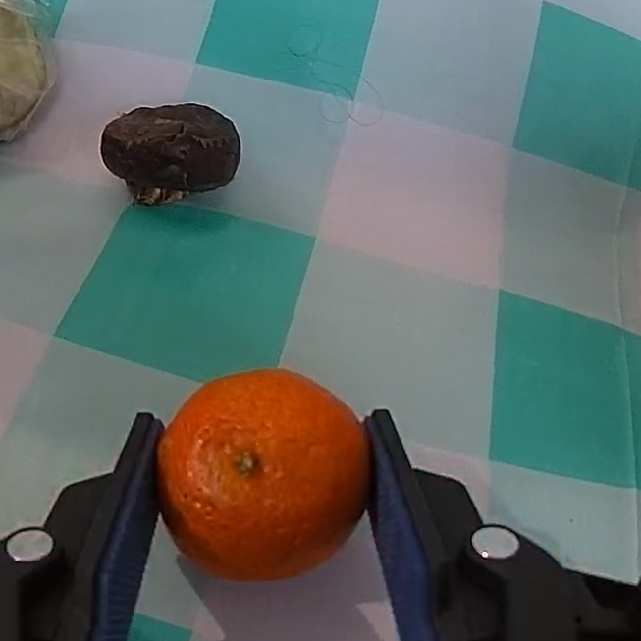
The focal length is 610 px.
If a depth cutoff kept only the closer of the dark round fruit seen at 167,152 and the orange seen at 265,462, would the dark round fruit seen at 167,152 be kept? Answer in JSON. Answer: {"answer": "no"}
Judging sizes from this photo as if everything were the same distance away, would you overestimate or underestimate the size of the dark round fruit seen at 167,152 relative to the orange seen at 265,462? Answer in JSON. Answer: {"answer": "underestimate"}
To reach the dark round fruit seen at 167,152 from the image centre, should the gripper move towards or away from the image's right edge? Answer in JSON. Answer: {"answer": "away from"}
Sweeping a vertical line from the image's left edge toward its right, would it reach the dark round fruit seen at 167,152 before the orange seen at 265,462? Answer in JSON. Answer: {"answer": "yes"}
